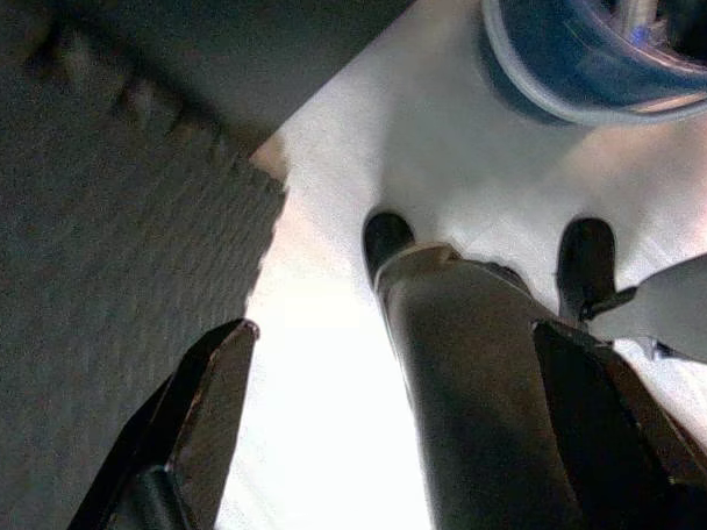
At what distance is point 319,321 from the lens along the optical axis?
633mm

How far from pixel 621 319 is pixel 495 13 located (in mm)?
328

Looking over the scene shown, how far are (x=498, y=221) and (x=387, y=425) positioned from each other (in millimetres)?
314

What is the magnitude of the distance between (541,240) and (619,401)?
564mm

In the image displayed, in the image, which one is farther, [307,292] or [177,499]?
[307,292]

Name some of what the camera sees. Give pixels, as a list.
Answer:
- dark mat (104, 272)

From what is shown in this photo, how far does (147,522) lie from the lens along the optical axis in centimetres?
7.0

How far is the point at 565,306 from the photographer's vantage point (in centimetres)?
58.0

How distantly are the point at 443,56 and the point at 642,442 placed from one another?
1.913ft

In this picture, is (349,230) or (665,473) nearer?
(665,473)

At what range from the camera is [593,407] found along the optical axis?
8.6 cm

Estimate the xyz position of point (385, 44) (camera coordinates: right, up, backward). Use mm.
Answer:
(39, 271, -575)

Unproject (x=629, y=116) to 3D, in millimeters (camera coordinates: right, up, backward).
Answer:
(253, 136, -423)

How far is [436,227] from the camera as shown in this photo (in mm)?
607

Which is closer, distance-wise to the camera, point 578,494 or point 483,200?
point 578,494

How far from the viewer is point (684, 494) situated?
6.5 cm

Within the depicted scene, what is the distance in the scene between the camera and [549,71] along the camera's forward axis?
389mm

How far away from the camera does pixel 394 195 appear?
0.604 metres
